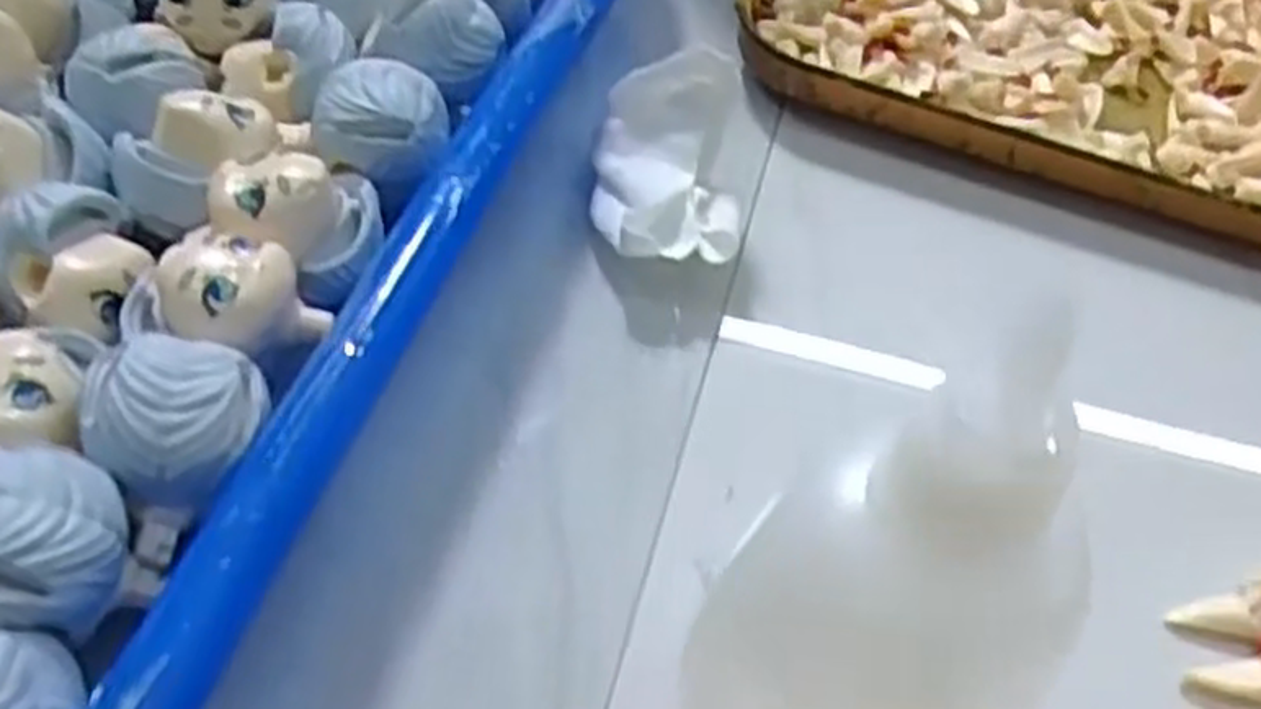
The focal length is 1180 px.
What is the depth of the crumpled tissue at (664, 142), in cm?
22.1
